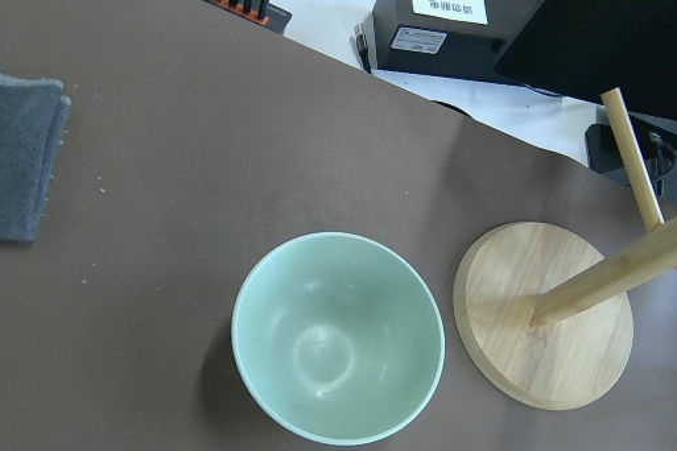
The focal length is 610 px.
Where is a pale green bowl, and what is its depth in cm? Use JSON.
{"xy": [339, 330], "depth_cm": 42.0}
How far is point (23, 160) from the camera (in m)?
0.40
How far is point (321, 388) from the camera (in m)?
0.41
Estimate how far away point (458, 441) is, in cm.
42.7
